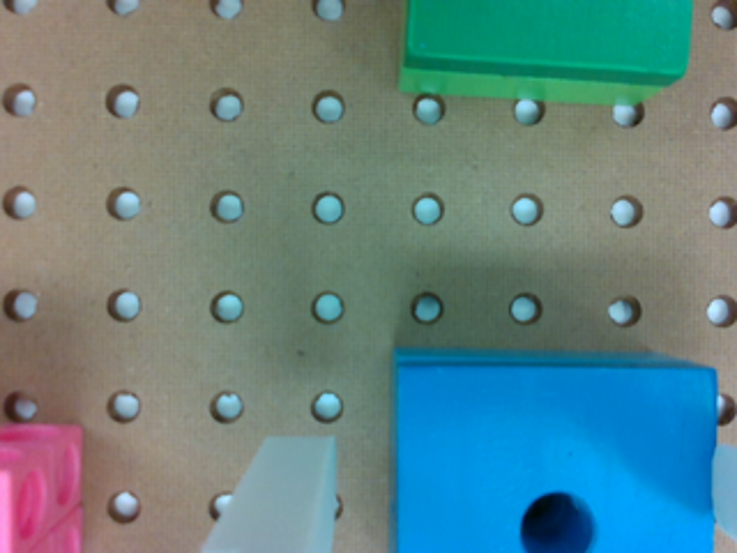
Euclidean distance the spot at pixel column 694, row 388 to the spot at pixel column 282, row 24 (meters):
0.128
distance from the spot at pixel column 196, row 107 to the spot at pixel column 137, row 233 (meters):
0.035
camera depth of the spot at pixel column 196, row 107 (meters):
0.177
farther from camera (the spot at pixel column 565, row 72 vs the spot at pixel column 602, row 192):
spot at pixel column 602, row 192
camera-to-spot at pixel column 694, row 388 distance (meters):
0.151
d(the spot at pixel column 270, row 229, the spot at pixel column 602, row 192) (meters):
0.085
